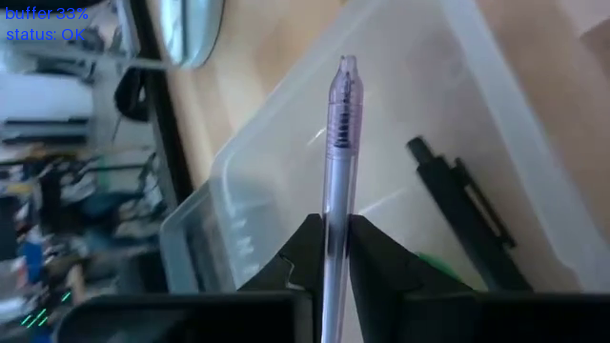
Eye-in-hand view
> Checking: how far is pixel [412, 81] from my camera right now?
110 mm
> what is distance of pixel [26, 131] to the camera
3559 mm
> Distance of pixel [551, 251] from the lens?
84 mm
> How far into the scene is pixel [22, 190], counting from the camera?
2127 mm
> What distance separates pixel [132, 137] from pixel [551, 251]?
3599 mm
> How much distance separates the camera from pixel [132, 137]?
3142 mm
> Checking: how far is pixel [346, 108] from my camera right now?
83 mm
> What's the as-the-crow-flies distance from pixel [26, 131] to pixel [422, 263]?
4833 mm
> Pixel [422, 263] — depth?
70 mm
